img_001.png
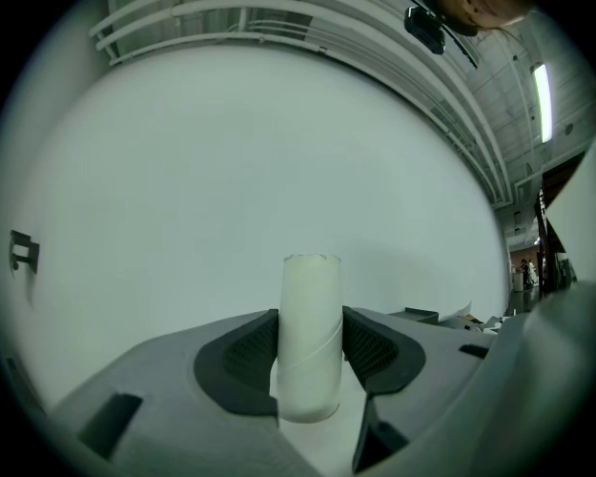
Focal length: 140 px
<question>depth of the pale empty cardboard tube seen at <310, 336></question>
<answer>3.5 inches</answer>
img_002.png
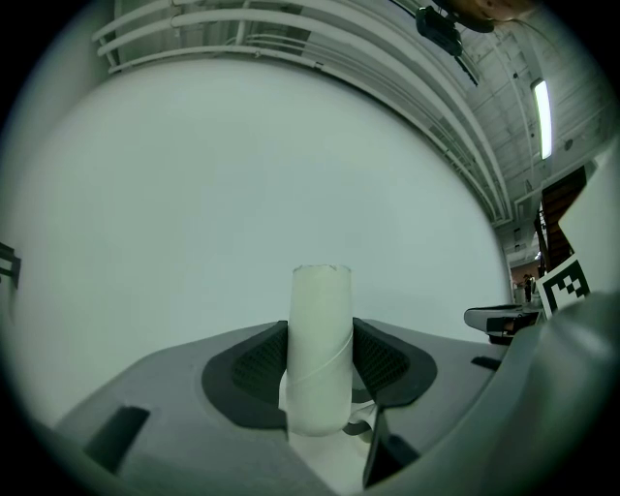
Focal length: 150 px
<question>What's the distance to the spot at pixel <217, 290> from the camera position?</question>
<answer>7.1 inches</answer>
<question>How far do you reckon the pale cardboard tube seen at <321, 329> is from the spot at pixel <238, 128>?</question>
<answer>17.4 inches</answer>
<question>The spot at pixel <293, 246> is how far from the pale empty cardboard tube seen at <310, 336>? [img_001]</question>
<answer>6.6 inches</answer>
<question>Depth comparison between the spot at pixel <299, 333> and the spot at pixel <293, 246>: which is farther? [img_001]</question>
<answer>the spot at pixel <293, 246></answer>
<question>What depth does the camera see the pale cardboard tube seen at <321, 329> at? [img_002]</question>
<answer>3.6 inches</answer>
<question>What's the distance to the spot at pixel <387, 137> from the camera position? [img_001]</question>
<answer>17.1 inches</answer>
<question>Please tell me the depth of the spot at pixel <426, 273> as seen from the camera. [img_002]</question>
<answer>13.6 inches</answer>
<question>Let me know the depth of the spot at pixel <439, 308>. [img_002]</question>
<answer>13.1 inches</answer>
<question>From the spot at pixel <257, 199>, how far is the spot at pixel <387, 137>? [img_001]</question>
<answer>22.1 inches</answer>
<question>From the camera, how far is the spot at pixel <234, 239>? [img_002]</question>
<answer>8.2 inches</answer>
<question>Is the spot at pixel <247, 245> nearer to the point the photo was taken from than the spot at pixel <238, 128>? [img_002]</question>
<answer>yes</answer>
